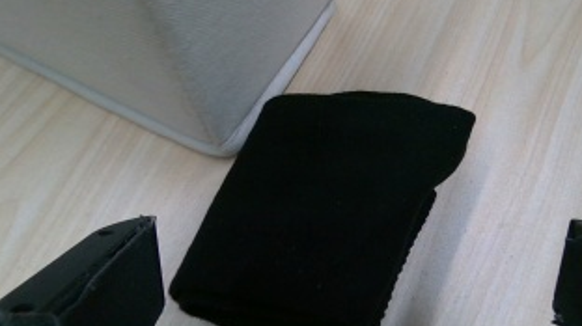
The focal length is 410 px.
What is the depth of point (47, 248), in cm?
16.3
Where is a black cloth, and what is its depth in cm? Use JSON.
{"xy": [290, 271], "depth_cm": 14.4}
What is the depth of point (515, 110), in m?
0.183
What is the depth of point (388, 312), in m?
0.153
